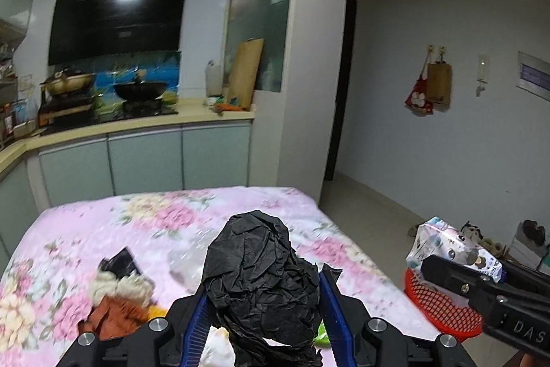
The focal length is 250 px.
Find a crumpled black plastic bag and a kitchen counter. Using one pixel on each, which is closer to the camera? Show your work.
Crumpled black plastic bag: pixel (262, 292), depth ~ 9.3 cm
Kitchen counter: pixel (103, 129), depth ~ 89.6 cm
Comparison: 9.3 < 89.6
Closer: crumpled black plastic bag
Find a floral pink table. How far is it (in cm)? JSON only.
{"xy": [62, 239], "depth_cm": 34.7}
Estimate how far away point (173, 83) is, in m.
1.411
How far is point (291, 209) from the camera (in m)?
0.542
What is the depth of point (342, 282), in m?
0.351
